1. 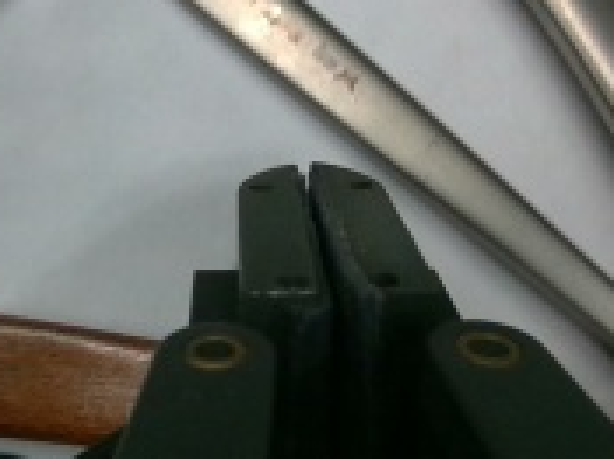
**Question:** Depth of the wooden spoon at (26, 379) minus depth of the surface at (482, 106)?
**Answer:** Approx. -2.2 centimetres

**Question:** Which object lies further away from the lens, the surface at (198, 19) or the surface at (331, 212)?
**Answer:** The surface at (198, 19)

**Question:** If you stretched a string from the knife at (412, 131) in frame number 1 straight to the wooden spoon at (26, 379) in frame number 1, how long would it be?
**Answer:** Approx. 6.6 centimetres

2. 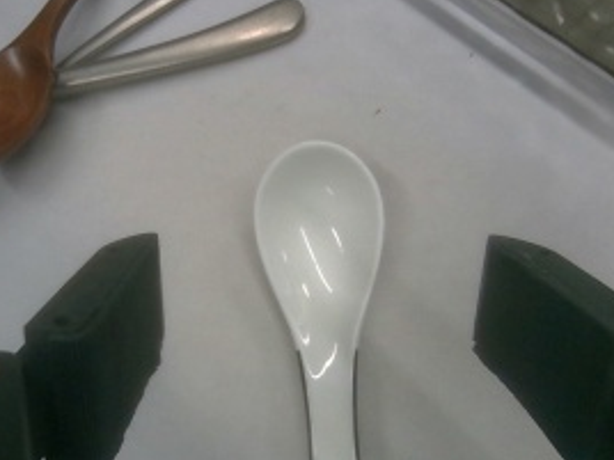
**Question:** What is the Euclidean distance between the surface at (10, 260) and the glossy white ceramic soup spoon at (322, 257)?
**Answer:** Approx. 11.9 centimetres

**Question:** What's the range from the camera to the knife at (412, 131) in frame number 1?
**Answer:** Approx. 11.7 centimetres

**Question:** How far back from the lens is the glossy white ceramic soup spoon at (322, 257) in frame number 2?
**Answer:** Approx. 17.5 centimetres

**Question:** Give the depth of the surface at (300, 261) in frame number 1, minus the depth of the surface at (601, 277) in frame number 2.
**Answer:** -9.1 centimetres

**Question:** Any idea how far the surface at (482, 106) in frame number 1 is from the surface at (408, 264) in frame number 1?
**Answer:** Approx. 5.2 centimetres

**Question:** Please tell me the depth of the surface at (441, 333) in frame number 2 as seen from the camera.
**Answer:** Approx. 16.7 centimetres

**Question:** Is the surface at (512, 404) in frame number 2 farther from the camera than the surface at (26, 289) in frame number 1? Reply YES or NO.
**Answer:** YES

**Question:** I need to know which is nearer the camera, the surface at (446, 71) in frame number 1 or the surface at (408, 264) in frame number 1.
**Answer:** The surface at (408, 264) in frame number 1

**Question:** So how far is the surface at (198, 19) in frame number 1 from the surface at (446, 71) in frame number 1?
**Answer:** Approx. 4.0 centimetres

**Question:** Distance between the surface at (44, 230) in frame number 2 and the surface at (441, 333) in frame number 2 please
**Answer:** Approx. 15.0 centimetres

